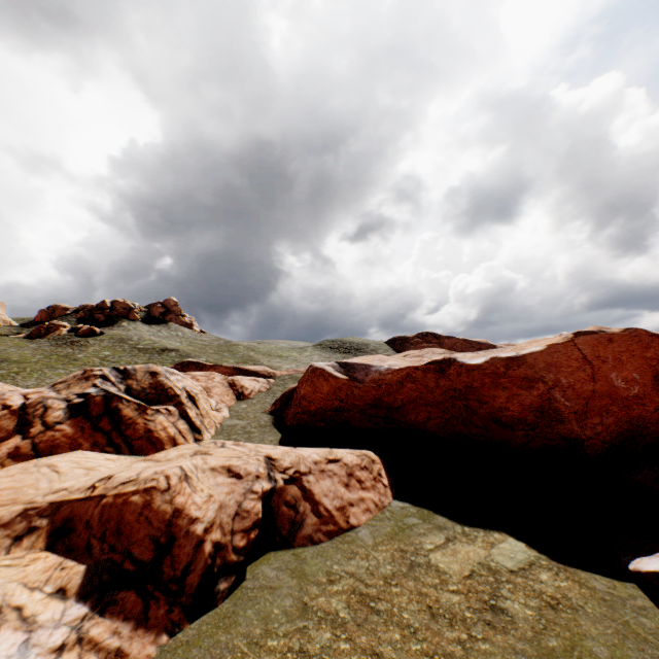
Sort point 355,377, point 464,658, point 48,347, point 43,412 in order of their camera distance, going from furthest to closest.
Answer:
1. point 48,347
2. point 355,377
3. point 43,412
4. point 464,658

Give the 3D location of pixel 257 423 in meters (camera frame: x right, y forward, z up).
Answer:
(-6.34, 29.20, -8.35)

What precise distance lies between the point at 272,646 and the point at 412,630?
4.41m

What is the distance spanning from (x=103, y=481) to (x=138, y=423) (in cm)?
873

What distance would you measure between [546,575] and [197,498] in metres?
13.9

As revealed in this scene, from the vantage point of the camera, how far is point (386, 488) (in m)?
18.3

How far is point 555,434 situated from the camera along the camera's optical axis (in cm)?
2262

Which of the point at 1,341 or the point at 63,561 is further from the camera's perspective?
the point at 1,341

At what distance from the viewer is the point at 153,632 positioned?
945 cm

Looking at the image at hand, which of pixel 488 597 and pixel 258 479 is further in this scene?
pixel 258 479

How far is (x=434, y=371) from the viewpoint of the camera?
24.6 m

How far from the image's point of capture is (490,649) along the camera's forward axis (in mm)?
10000

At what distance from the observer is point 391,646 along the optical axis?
392 inches

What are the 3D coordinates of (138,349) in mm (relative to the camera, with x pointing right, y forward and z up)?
(-32173, 55500, -3382)

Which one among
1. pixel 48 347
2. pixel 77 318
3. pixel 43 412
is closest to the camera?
pixel 43 412

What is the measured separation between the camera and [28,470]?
1461 centimetres

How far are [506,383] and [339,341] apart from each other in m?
53.1

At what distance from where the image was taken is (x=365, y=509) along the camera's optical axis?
16578 millimetres

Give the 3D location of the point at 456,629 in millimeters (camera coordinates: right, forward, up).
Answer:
(4092, 10602, -9657)

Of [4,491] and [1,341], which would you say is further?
[1,341]

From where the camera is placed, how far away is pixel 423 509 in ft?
56.1

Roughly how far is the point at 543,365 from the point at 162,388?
26813mm

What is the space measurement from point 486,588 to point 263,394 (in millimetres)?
29222
